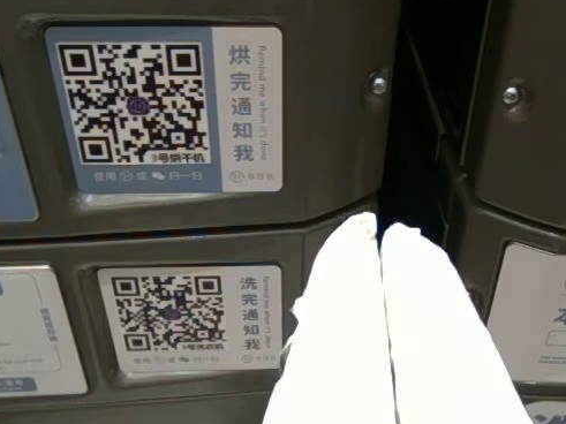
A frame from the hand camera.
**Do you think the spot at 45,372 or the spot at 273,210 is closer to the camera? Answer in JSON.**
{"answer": "spot at 273,210"}

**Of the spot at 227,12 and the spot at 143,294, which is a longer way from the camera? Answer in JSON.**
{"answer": "spot at 143,294"}

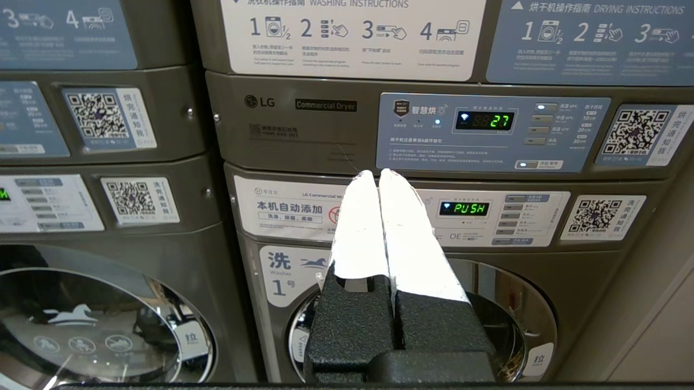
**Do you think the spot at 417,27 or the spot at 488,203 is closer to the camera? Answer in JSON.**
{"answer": "spot at 417,27"}

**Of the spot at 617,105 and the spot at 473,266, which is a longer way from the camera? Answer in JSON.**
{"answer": "spot at 473,266"}

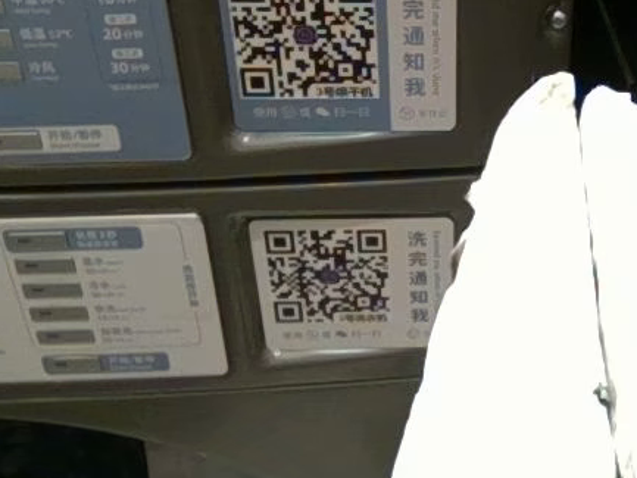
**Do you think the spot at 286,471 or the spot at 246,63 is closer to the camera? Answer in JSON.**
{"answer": "spot at 246,63"}

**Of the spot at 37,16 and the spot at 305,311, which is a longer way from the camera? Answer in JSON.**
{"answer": "spot at 305,311"}

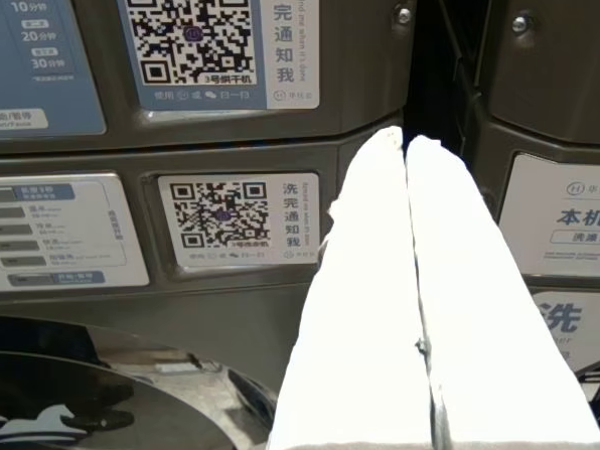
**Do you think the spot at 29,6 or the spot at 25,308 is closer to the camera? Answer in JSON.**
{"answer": "spot at 29,6"}

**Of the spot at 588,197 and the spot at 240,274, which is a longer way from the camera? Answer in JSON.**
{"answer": "spot at 240,274"}

